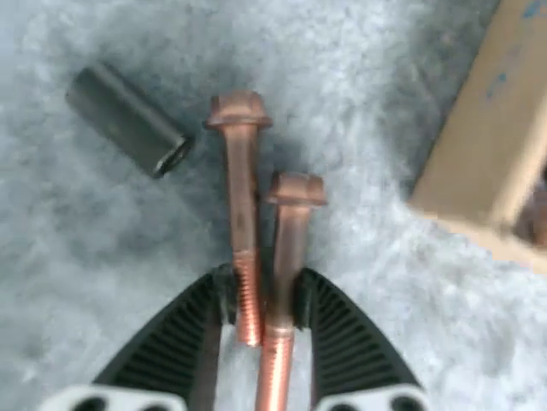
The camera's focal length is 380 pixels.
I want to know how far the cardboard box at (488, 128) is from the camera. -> 9.7cm
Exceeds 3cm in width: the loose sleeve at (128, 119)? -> no
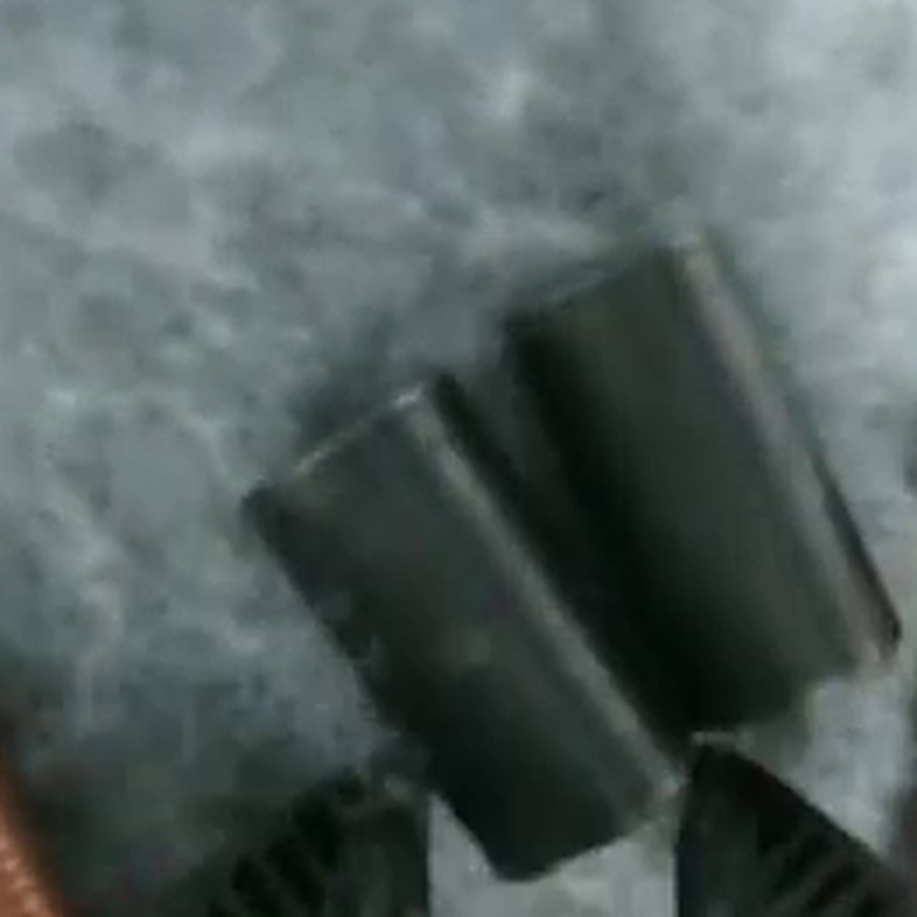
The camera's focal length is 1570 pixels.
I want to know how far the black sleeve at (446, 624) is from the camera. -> 10.3cm
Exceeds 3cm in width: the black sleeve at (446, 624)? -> no
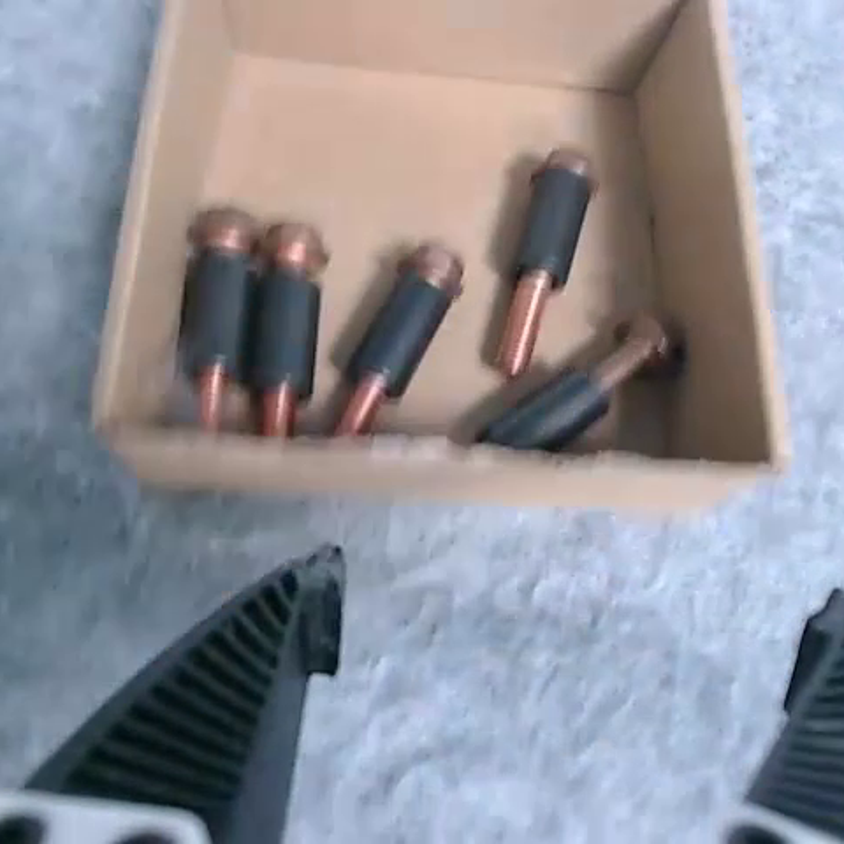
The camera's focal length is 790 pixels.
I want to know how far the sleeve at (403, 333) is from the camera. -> 21.3cm
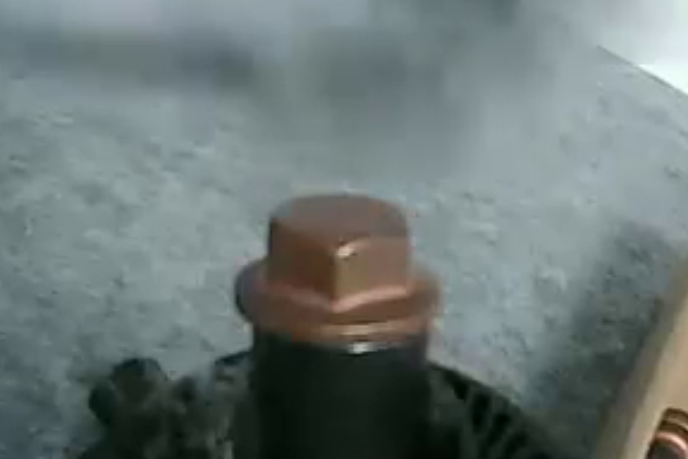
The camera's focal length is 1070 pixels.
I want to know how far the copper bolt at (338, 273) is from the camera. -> 9.7cm
